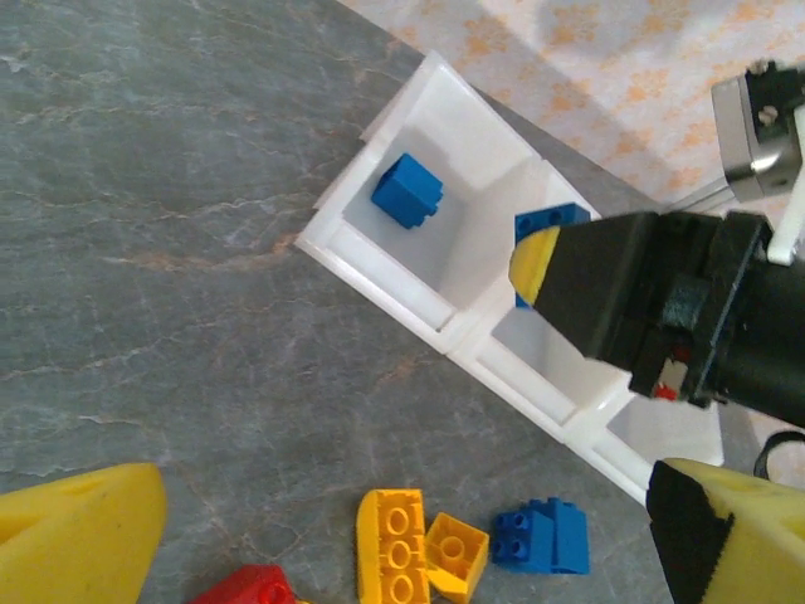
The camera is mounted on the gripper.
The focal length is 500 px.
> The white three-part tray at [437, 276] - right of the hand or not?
Yes
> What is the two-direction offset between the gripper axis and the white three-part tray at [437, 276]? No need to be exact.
Right by 1 inch, down by 3 inches
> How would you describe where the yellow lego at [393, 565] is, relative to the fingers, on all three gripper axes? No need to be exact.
Left by 0 inches, down by 6 inches, forward by 4 inches
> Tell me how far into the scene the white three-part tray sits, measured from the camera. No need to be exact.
15 inches
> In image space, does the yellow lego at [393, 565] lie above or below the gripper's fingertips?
Below
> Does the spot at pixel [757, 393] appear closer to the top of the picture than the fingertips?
Yes
